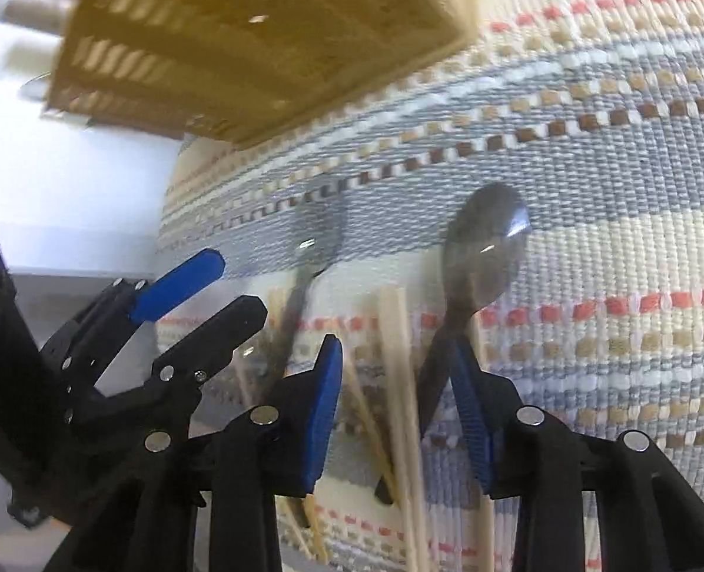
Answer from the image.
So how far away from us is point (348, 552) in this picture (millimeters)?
191 millimeters
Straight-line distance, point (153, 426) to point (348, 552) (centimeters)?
15.7 centimeters
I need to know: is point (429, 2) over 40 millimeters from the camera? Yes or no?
yes
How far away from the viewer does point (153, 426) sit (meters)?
0.118 meters
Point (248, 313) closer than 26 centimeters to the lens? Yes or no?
yes
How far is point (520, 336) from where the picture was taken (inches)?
5.0 inches
